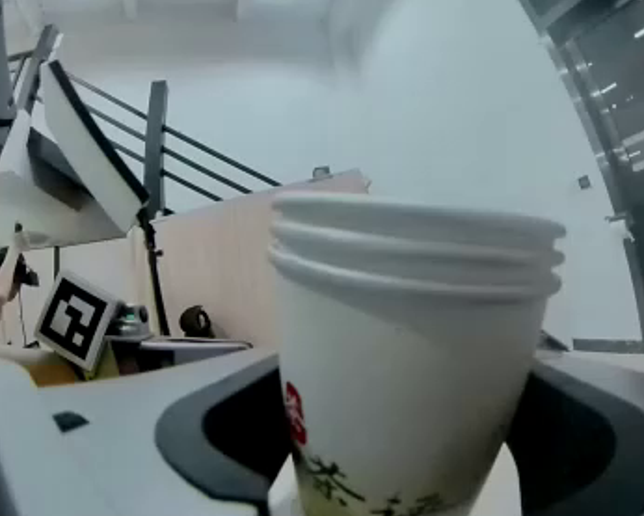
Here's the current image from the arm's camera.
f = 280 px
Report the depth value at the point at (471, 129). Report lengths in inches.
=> 83.8 inches or so.
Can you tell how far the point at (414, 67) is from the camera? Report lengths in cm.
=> 264.2 centimetres, roughly.
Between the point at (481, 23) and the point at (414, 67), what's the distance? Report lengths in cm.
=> Close to 104.1 centimetres.
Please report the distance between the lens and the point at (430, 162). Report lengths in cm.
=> It's 276.3 centimetres away.
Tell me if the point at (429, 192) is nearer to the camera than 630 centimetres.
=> Yes
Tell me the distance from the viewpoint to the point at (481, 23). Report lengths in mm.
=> It's 1659 millimetres away.
